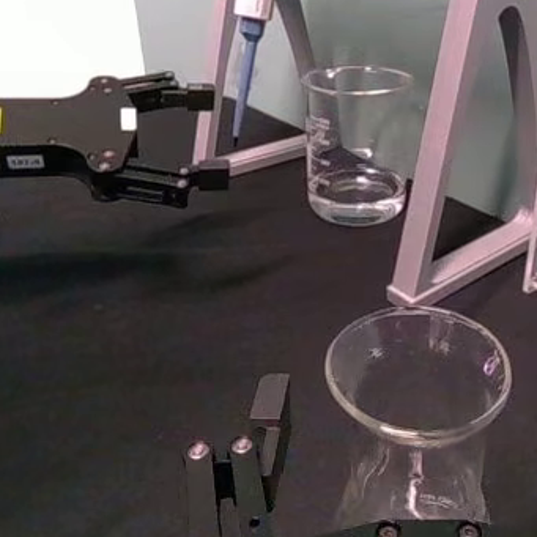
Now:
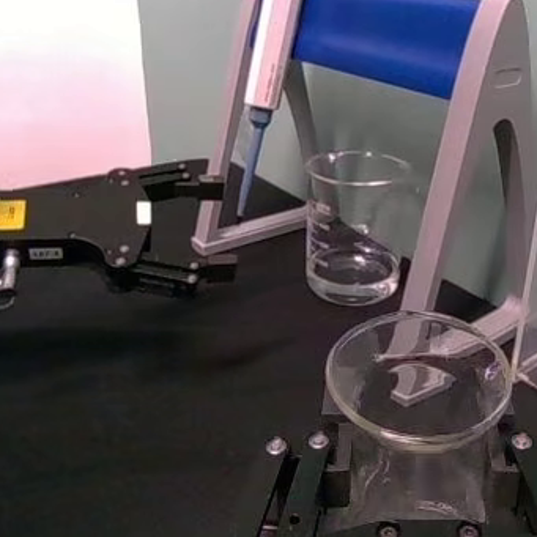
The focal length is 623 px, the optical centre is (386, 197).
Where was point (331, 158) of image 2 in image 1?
[329, 74]
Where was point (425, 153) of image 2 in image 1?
[427, 63]
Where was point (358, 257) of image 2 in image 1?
[361, 178]
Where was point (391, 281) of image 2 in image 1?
[396, 201]
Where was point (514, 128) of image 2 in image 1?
[521, 16]
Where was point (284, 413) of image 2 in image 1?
[288, 327]
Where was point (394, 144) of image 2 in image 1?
[396, 59]
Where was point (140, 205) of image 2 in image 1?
[125, 111]
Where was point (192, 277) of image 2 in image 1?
[182, 182]
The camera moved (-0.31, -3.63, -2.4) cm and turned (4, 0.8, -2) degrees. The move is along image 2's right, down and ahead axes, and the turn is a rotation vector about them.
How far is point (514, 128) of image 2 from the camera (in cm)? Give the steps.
Same point in image 1: (521, 16)
Lens distortion: small
Without the rotation = (521, 16) rotated by (-4, -0.8, 2) degrees = (515, 67)
Shift in y = 67 - 128 = -61 px
Pixels from centre = 67 - 197 = -130 px
Depth = (focal length * move down - pixels from centre * move ahead) / shift = (623 * (-3.63) - (-130) * (-2.4)) / (-61) = (-2261.49 - 312) / (-61) = -2573.49 / (-61) = 42.2 cm
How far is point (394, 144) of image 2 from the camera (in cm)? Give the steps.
Same point in image 1: (396, 59)
Lens distortion: small
Without the rotation = (396, 59) rotated by (-4, -0.8, 2) degrees = (391, 104)
Shift in y = 104 - 144 = -40 px
Pixels from centre = 104 - 197 = -93 px
Depth = (focal length * move down - pixels from centre * move ahead) / shift = (623 * (-3.63) - (-93) * (-2.4)) / (-40) = (-2261.49 - 223.2) / (-40) = -2484.69 / (-40) = 62.1 cm
